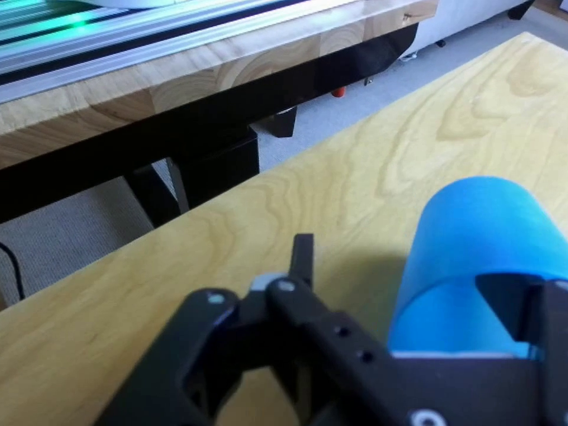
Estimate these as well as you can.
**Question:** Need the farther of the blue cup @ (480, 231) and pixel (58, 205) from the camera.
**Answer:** That would be pixel (58, 205).

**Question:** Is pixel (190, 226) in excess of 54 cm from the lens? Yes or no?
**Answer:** no

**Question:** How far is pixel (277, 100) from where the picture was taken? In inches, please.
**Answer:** Roughly 18.9 in from the viewpoint.

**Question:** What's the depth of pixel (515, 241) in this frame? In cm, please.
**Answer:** Somewhere near 14.8 cm.

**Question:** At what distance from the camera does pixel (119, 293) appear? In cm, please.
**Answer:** Depth: 21.8 cm.

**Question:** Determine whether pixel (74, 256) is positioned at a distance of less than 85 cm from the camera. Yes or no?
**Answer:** no

